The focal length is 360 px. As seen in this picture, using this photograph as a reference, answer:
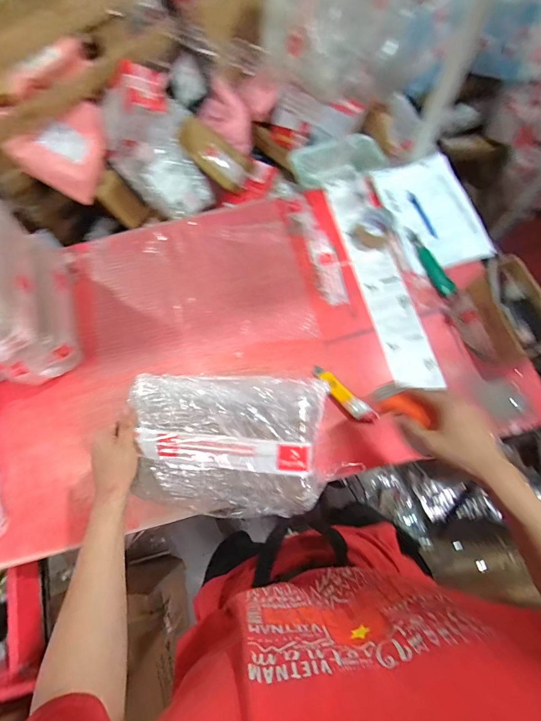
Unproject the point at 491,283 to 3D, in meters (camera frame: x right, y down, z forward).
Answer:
(0.440, -0.154, 0.710)

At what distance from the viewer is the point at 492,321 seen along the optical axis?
0.748m

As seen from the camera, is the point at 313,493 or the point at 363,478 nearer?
the point at 313,493

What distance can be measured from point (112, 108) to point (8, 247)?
2.936 ft

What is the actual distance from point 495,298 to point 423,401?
1.113ft

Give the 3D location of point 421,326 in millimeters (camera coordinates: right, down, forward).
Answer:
(350, -78, 826)

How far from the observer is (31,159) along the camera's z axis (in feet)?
4.311

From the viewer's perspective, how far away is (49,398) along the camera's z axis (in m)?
0.803

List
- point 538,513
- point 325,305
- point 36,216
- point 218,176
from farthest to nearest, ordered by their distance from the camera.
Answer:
point 36,216 > point 218,176 > point 325,305 > point 538,513

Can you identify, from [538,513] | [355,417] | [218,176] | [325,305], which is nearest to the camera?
[538,513]

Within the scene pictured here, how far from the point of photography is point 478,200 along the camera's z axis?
183.2 centimetres

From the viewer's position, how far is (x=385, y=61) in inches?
45.36

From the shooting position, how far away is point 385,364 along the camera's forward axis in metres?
0.796

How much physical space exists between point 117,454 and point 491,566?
1182mm

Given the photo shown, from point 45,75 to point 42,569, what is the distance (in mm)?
1492

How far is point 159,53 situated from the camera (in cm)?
125.9

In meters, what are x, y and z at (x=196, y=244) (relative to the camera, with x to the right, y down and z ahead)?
(-0.184, -0.290, 0.888)

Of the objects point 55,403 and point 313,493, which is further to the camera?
point 55,403

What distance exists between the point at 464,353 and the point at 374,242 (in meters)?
0.325

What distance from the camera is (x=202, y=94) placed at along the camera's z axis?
1.329 m

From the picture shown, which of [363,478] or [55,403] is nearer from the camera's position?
[55,403]

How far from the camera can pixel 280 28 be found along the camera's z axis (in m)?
1.045

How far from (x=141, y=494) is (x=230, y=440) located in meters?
0.179
